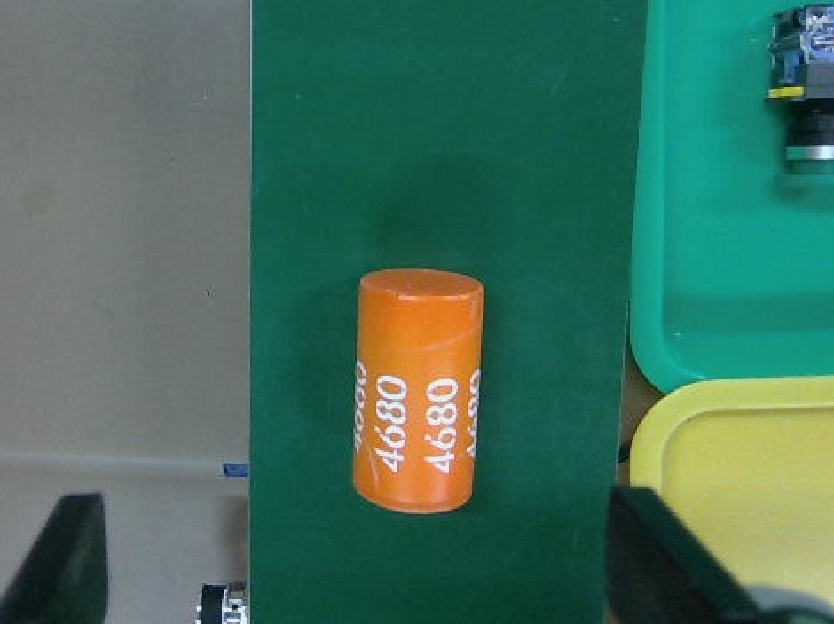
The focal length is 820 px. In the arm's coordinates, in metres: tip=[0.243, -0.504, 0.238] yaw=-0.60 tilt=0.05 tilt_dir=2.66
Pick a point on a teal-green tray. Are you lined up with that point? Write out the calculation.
Teal-green tray: at (742, 284)
Where the gripper would land: (342, 319)
Gap right in the image ≈ 0.188 m
Gap up in the image ≈ -0.001 m
Image right, in the arm's axes = (cos(yaw), sin(yaw)) = (cos(-0.60), sin(-0.60)) = (0.825, -0.565)
Image up, in the arm's axes = (-sin(yaw), cos(yaw)) = (0.565, 0.825)
Move = gap right × image right + gap up × image up = 0.188 × (0.825, -0.565) + (-0.001) × (0.565, 0.825) = (0.155, -0.107) m
New position = tip + move = (0.243, -0.504) + (0.155, -0.107) = (0.398, -0.611) m
Length of the move = √(0.155² + (-0.107)²) = 0.188 m
Lined up (within 0.02 m)? 0.188 ≥ 0.02, so no
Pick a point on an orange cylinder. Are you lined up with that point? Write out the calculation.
Orange cylinder: at (419, 314)
Where the gripper would land: (342, 319)
Gap right in the image ≈ 0.027 m
Gap up in the image ≈ 0.010 m
Image right, in the arm's axes = (cos(yaw), sin(yaw)) = (cos(-0.60), sin(-0.60)) = (0.825, -0.565)
Image up, in the arm's axes = (-sin(yaw), cos(yaw)) = (0.565, 0.825)
Move = gap right × image right + gap up × image up = 0.027 × (0.825, -0.565) + 0.010 × (0.565, 0.825) = (0.028, -0.007) m
New position = tip + move = (0.243, -0.504) + (0.028, -0.007) = (0.271, -0.511) m
Length of the move = √(0.028² + (-0.007)²) = 0.029 m
Lined up (within 0.02 m)? 0.029 ≥ 0.02, so no
